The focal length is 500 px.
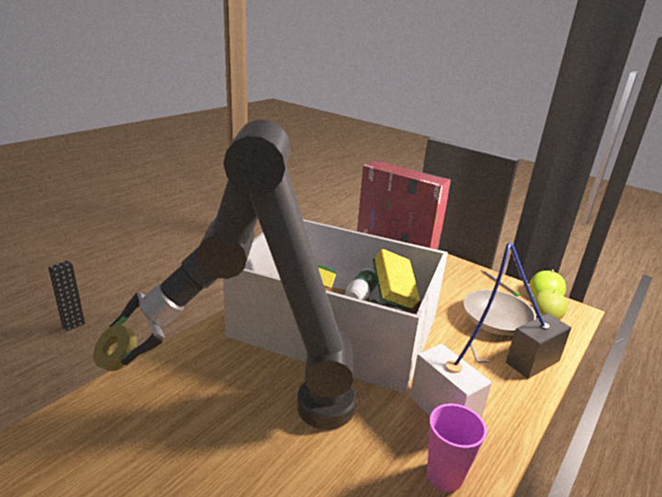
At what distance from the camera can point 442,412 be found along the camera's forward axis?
0.743 metres

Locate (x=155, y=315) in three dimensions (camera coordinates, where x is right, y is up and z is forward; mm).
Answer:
(-272, -104, 779)

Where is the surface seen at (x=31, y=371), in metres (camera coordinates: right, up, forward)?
(-1.229, -0.506, 2.075)

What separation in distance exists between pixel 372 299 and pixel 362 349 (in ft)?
0.875

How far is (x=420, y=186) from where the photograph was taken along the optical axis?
1.104m

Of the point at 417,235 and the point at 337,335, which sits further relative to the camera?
the point at 417,235

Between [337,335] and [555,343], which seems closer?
[337,335]

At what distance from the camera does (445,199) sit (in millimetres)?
1131

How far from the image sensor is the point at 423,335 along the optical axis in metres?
0.965

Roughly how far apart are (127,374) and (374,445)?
0.462 m

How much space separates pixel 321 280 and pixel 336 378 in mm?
163

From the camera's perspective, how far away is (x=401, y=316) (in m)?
0.843

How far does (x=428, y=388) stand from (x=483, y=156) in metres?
2.205

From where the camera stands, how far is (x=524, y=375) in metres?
0.968

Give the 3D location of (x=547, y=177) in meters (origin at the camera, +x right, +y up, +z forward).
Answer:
(0.763, 0.250, 1.753)

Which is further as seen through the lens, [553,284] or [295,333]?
[553,284]

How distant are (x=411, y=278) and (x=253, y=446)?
0.426 meters

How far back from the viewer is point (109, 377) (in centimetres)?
90.3

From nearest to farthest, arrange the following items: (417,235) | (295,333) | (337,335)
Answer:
1. (337,335)
2. (295,333)
3. (417,235)

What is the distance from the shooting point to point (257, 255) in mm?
1062

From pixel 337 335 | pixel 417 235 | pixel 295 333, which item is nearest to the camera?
pixel 337 335

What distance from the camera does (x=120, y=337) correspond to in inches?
31.41

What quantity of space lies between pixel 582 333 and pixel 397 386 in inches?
19.29
